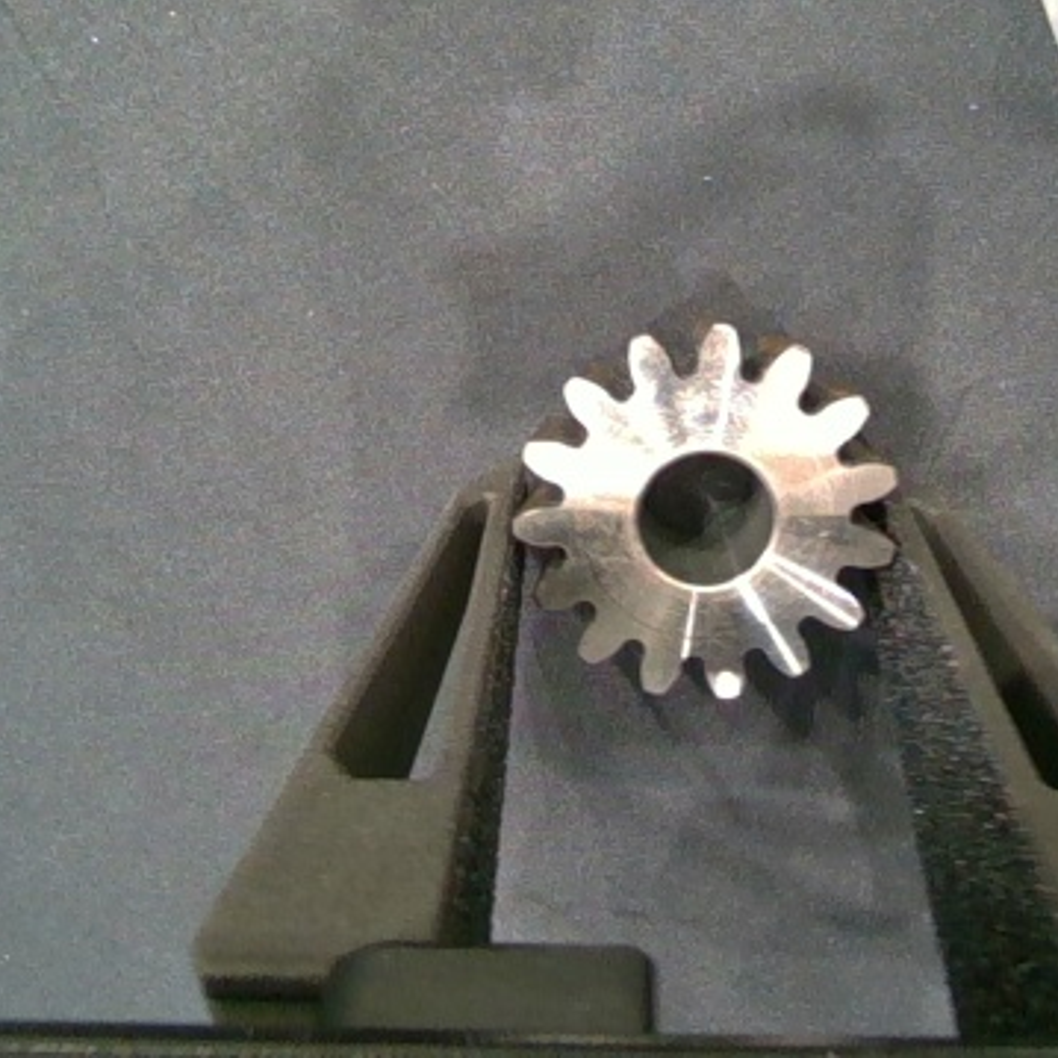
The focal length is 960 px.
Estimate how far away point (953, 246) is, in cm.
12.0
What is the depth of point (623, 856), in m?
0.14
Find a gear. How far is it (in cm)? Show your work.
Location: (705, 531)
Edge pixels: (644, 338), (758, 651)
Apparent size = sqrt((758 - 644)**2 + (651 - 338)**2) = 333 px
Real size ~ 3.7 cm
Distance = focal length * real size / apparent size = 960 * 3.7 / 333 = 10.7 cm
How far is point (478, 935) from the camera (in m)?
0.07
